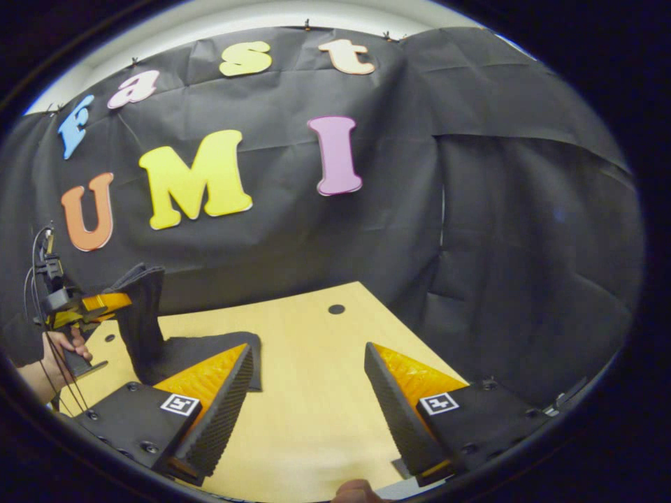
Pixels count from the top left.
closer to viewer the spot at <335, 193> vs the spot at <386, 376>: The spot at <386, 376>.
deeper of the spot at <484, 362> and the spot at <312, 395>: The spot at <484, 362>.
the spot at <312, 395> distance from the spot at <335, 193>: 0.645 m.
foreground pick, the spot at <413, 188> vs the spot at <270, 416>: The spot at <270, 416>.
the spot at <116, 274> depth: 0.492 m.
